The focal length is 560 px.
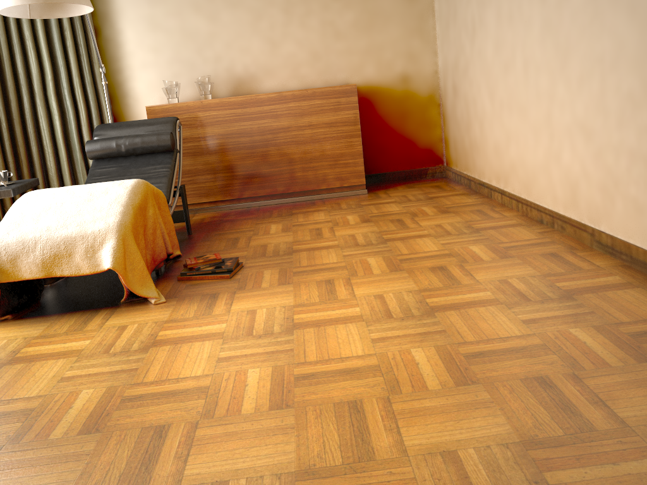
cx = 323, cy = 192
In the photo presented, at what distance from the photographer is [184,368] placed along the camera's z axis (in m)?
1.83

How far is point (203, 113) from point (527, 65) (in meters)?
2.46

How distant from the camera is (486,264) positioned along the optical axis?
253 centimetres

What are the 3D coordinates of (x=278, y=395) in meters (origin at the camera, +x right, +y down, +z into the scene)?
(-0.13, 0.58, 1.60)

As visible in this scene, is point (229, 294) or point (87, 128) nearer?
point (229, 294)

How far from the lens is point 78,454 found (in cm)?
142

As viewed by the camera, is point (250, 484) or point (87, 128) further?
point (87, 128)

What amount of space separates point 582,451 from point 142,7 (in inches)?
179

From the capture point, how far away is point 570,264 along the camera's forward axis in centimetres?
241

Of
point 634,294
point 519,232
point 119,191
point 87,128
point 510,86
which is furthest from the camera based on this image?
point 87,128

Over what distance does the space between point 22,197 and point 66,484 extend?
5.87 feet

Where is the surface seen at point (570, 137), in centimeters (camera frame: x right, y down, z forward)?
(120, -27, 271)

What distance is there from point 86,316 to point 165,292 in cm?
36

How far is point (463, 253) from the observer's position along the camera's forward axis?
8.96 ft

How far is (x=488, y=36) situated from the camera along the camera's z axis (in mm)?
3632

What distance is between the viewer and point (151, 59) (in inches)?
187

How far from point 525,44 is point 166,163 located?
2.32 metres

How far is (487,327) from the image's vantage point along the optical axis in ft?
6.20

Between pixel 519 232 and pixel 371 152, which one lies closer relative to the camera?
pixel 519 232

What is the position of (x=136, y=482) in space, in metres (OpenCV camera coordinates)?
(-0.43, 0.67, 1.28)

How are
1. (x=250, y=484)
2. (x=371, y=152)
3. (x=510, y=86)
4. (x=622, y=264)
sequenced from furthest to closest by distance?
1. (x=371, y=152)
2. (x=510, y=86)
3. (x=622, y=264)
4. (x=250, y=484)

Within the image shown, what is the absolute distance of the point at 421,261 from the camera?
268 cm

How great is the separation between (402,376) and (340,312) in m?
0.56
